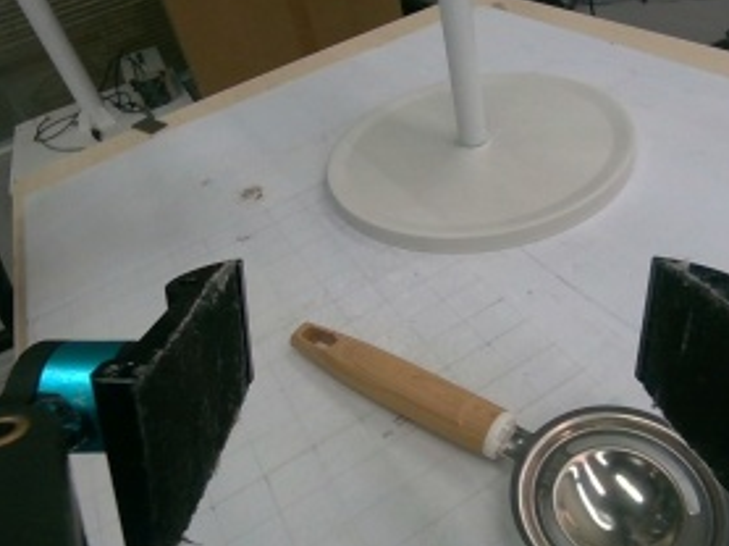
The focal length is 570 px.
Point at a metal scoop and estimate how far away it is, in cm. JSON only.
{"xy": [622, 505], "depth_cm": 19.4}
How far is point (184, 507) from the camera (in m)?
0.075
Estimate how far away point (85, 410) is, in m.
0.071
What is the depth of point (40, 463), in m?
0.055
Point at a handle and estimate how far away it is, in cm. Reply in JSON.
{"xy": [452, 410], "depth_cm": 22.7}
